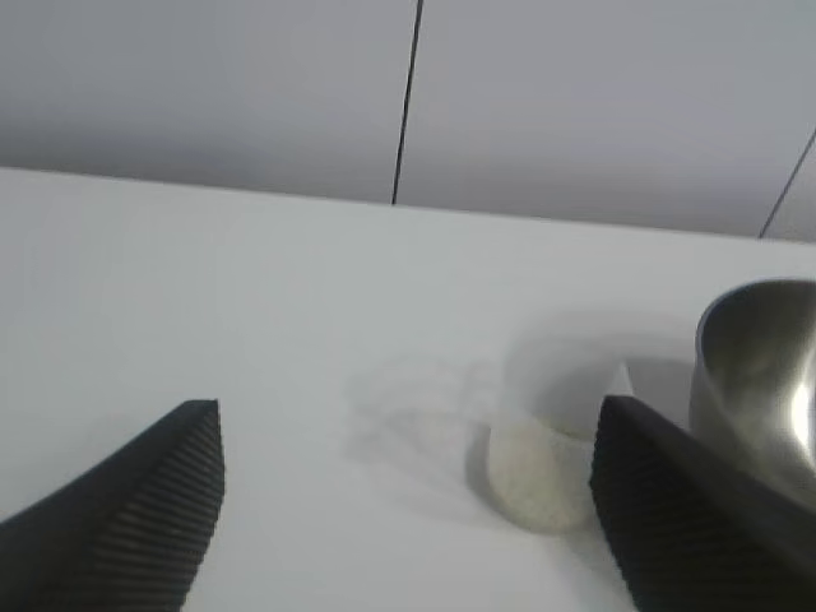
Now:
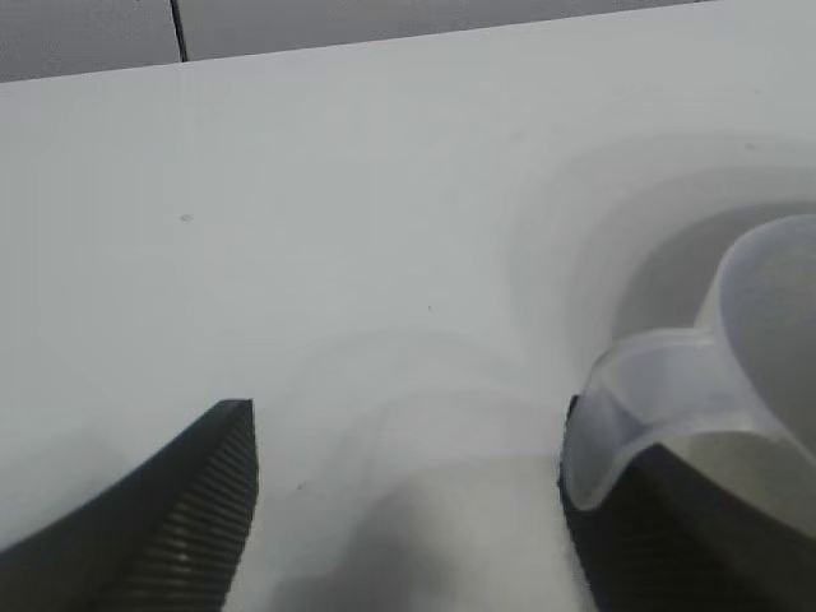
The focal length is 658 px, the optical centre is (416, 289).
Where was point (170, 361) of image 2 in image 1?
[342, 336]
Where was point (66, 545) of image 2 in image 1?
on the gripper
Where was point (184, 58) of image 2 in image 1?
[395, 191]
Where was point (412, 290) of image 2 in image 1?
[462, 341]
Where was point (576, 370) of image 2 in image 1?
[525, 399]
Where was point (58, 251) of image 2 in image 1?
[308, 277]
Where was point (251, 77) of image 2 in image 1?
[425, 214]
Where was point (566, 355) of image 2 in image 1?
[524, 391]
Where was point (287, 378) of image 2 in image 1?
[389, 359]
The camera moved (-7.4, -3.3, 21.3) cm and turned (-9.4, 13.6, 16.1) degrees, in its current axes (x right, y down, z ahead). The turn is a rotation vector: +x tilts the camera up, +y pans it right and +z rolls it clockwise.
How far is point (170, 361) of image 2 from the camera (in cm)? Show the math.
Match in image 1: (342, 336)
Lens distortion: small
Corrected for the turn = (342, 336) rotated by (9.4, -13.6, -16.1) degrees = (180, 271)
Disparity in y = 271 − 361 = -90 px
Pixels from centre = 271 − 289 = -18 px
Depth = (focal length × move down − pixels from centre × move ahead) ÷ disparity = (658 × (-3.3) − (-18) × 21.3) ÷ (-90) = (-2171.4 − (-383.4)) ÷ (-90) = -1788 ÷ (-90) = 19.9 cm
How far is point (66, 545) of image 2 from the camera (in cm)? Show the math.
Match in image 1: it moves with the camera, so can't triangulate
Depth ≈ 7.3 cm
